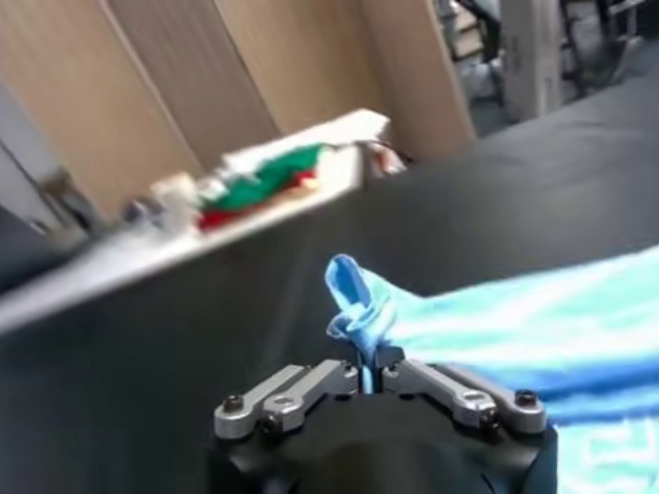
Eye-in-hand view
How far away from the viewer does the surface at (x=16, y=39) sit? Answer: It's roughly 177.8 cm from the lens.
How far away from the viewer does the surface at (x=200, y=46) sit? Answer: It's roughly 170.3 cm from the lens.
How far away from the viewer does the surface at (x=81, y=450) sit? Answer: It's roughly 38.9 cm from the lens.
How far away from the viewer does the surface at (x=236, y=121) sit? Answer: It's roughly 184.7 cm from the lens.
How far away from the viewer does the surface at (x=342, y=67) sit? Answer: It's roughly 178.7 cm from the lens.
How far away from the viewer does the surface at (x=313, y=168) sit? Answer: It's roughly 76.6 cm from the lens.
